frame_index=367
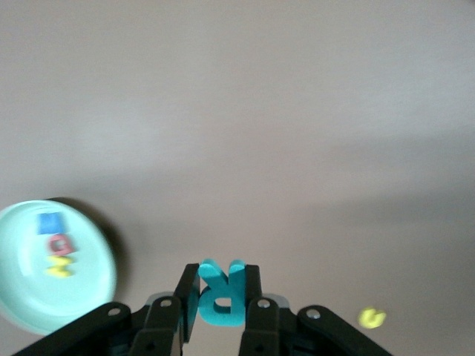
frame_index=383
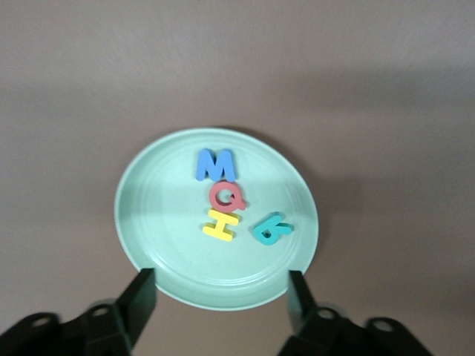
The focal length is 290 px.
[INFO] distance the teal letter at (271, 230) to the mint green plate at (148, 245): 13 centimetres.
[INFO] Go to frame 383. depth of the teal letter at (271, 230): 29 centimetres.
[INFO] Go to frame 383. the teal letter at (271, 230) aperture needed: 3 centimetres.
